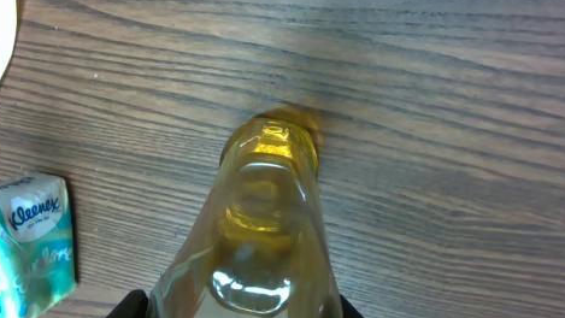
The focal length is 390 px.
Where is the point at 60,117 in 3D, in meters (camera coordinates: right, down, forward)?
(-0.120, -0.023, 0.202)

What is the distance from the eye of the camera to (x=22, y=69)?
0.20 m

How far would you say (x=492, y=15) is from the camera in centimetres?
16.7

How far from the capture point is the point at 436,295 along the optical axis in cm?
20.2

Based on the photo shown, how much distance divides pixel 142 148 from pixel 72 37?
0.07 m

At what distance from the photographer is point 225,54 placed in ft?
0.60

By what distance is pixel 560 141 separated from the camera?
17.6 centimetres

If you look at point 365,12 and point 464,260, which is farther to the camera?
point 464,260

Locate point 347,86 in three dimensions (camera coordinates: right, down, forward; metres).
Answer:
(0.029, -0.033, 0.181)

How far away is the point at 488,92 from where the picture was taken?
17.5cm

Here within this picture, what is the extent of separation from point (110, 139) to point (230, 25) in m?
0.09

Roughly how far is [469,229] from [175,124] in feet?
0.50

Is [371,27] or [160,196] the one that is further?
[160,196]

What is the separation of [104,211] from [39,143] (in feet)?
0.17

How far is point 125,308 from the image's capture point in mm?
78

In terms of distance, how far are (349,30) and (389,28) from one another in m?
0.02

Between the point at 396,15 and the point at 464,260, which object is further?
the point at 464,260

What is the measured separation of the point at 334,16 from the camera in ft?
0.57

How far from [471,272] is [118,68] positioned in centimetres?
20.2

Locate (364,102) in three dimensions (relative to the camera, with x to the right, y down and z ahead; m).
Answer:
(0.037, -0.025, 0.182)

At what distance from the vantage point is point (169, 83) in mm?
190
